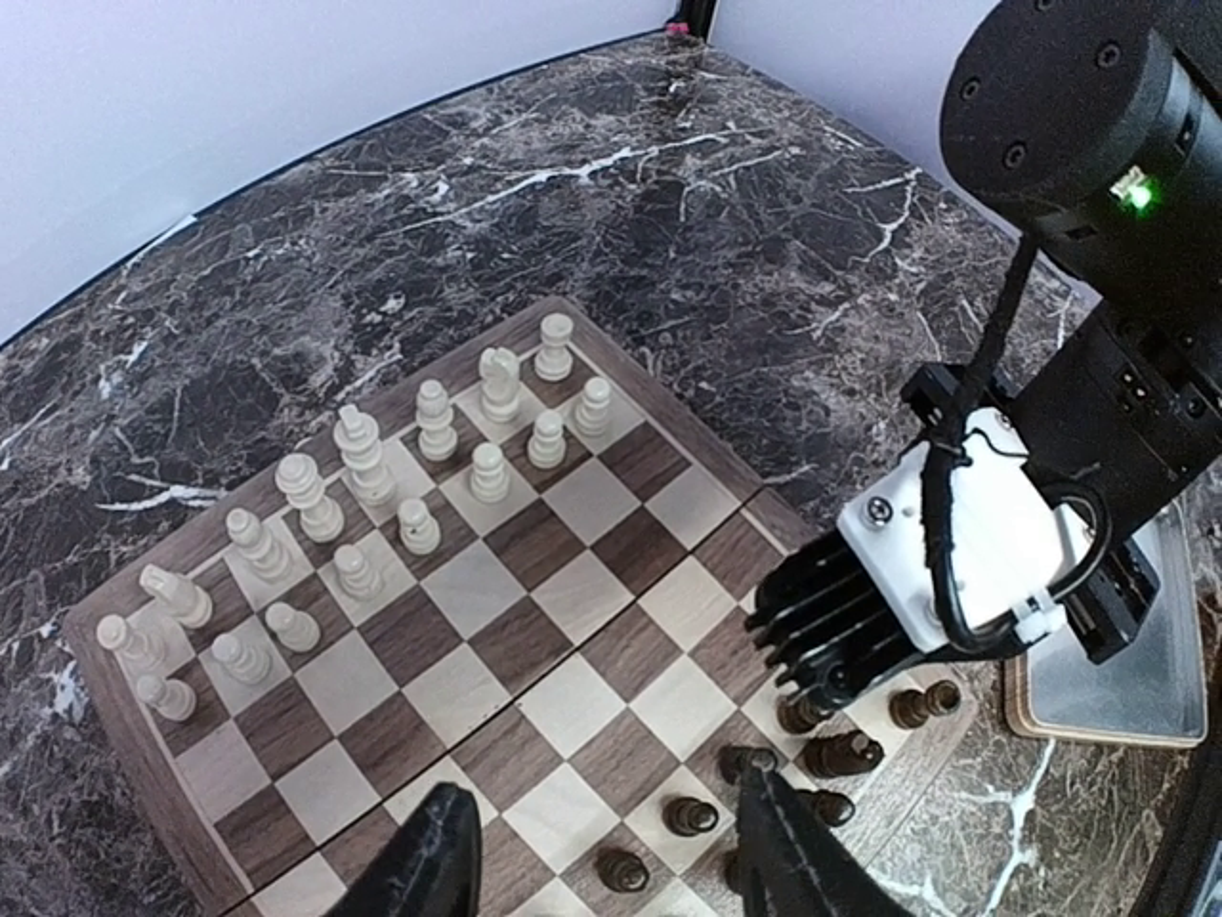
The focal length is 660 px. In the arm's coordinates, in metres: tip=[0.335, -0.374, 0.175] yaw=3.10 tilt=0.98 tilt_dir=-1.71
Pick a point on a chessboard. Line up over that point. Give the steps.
Chessboard: pixel (558, 663)
Going straight down, the gripper lands at: (555, 818)
Offset right in the image: about 0.001 m
Offset up in the image: about 0.058 m
Image right, in the arm's axes = (cos(yaw), sin(yaw)) = (cos(3.10), sin(3.10)) = (-0.999, 0.042)
Image up, in the arm's axes = (-sin(yaw), cos(yaw)) = (-0.042, -0.999)
Move = offset right * image right + offset up * image up = 0.001 * (-0.999, 0.042) + 0.058 * (-0.042, -0.999) = (-0.003, -0.058) m
New position = tip + move = (0.335, -0.374) + (-0.003, -0.058) = (0.332, -0.432) m
Distance to move = sqrt((-0.003)^2 + (-0.058)^2) = 0.058 m
Lined up before moving (within 0.02 m)? 0.058 >= 0.02, so no
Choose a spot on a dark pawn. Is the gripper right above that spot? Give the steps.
Dark pawn: pixel (850, 753)
Going straight down, the gripper lands at: (555, 818)
Offset right in the image: about 0.099 m
Offset up in the image: about 0.016 m
Image right, in the arm's axes = (cos(yaw), sin(yaw)) = (cos(3.10), sin(3.10)) = (-0.999, 0.042)
Image up, in the arm's axes = (-sin(yaw), cos(yaw)) = (-0.042, -0.999)
Move = offset right * image right + offset up * image up = 0.099 * (-0.999, 0.042) + 0.016 * (-0.042, -0.999) = (-0.100, -0.012) m
New position = tip + move = (0.335, -0.374) + (-0.100, -0.012) = (0.235, -0.386) m
Distance to move = sqrt((-0.100)^2 + (-0.012)^2) = 0.101 m
Lined up (within 0.02 m)? 0.101 >= 0.02, so no
